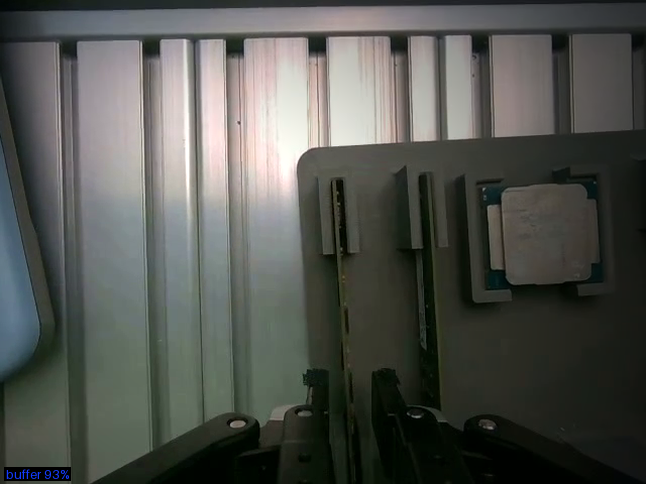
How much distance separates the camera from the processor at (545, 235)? Around 17.0 cm
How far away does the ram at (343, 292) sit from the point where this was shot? Around 17.1 cm
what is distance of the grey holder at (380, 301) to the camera Around 18.3 cm
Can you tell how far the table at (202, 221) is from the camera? Around 19.3 cm
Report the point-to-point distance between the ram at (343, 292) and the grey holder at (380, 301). Around 2.1 cm
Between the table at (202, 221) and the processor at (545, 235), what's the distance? Around 15.7 cm
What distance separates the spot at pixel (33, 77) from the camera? Around 19.1 cm
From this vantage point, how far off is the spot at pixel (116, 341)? Around 19.1 cm
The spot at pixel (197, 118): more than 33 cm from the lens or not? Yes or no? No
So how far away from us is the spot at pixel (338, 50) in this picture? Around 19.2 cm
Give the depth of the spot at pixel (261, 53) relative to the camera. Around 19.3 cm
